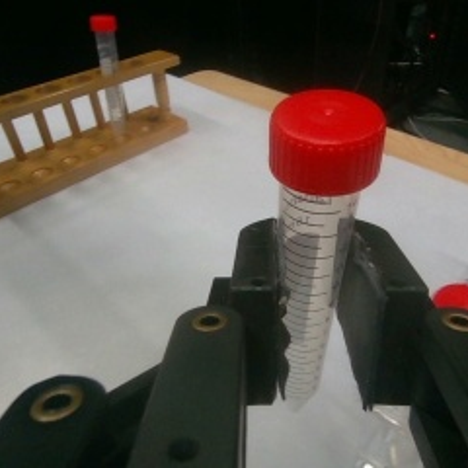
[request] Must the small red cap at (328, 123) go left or right to be in the horizontal centre of the picture?
[reply] left
[request] Would the small red cap at (328, 123) be narrow enough for fingers opened to 40 mm? Return a boolean.
[reply] true
